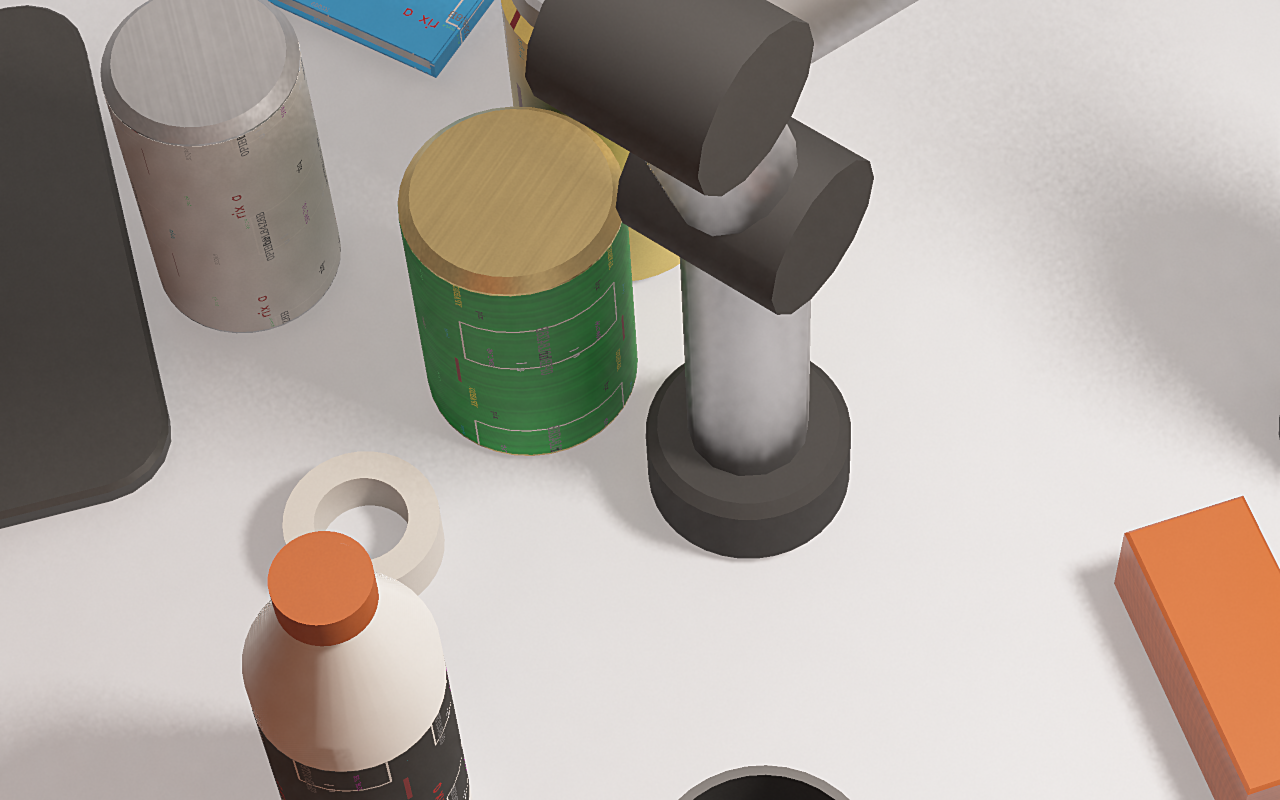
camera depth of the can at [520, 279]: 997 millimeters
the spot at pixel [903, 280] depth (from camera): 1121 millimeters
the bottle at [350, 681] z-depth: 898 millimeters
